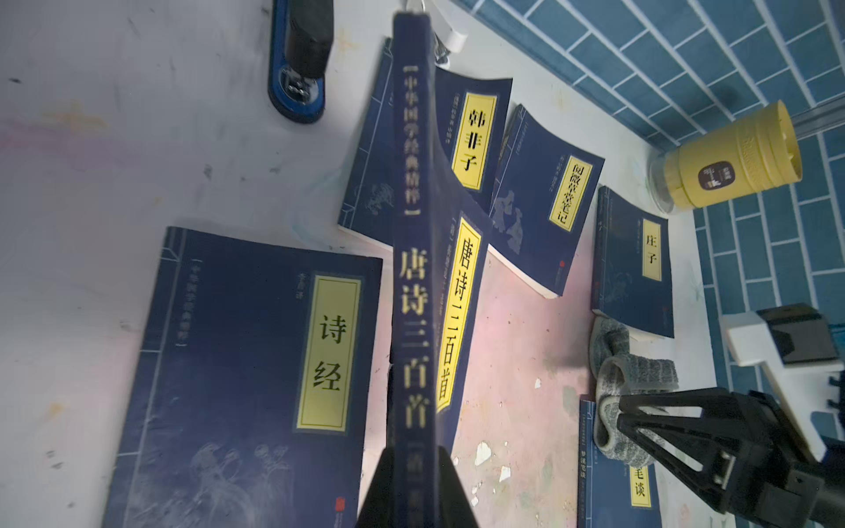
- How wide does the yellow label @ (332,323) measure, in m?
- About 0.029 m, judging by the image.
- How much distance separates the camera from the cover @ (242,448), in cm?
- Depth: 17.2 cm.
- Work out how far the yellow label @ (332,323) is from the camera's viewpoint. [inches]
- 7.4 in or so.
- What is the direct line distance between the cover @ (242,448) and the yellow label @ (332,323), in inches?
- Roughly 3.3 in in a straight line.
